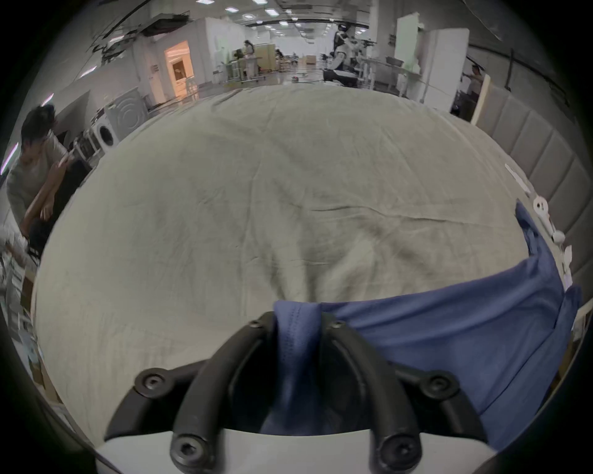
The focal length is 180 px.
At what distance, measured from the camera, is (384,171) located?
18.2 centimetres

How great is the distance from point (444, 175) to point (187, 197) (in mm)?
343

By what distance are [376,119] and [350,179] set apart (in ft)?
0.792

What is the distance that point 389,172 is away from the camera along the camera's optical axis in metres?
0.182

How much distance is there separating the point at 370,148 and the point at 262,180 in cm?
15.8

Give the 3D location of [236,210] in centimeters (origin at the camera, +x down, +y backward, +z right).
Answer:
(-2.5, -15.3, -5.5)

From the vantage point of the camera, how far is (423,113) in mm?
387

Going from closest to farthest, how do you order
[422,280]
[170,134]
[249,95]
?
[422,280] → [170,134] → [249,95]

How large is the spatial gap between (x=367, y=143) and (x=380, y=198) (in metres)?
0.118

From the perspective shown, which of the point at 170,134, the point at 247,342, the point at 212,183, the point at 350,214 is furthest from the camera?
the point at 170,134

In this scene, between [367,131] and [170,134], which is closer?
[367,131]

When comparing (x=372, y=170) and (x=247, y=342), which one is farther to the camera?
(x=372, y=170)

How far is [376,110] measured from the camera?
32.9 cm

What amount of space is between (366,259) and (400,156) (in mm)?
179

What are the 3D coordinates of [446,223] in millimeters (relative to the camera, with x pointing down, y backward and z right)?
(-15, -141, 158)

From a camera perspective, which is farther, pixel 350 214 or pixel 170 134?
pixel 170 134

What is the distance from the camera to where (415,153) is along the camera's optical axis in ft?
0.704

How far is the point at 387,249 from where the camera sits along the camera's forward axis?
0.420 ft

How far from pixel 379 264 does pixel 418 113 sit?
1.905 feet

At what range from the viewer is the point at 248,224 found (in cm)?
14.4

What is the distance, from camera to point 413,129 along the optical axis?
0.278m

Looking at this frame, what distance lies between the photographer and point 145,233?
14.6cm

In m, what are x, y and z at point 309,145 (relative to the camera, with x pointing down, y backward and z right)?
(-0.122, -0.212, 0.016)
